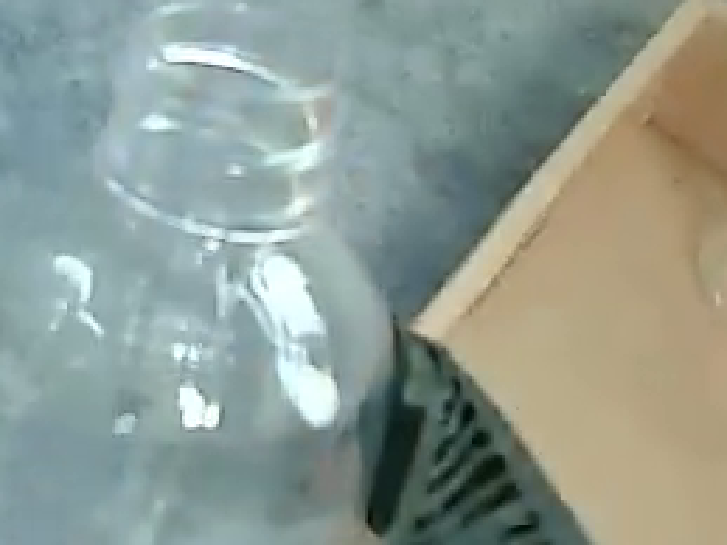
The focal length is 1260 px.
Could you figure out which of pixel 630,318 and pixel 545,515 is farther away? pixel 630,318
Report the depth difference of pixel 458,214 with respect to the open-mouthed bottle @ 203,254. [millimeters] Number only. 157
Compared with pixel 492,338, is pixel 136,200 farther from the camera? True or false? False
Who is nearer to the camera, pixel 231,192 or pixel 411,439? pixel 411,439
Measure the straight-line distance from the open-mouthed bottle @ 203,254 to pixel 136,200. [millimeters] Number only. 11
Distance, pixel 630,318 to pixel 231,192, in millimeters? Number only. 171
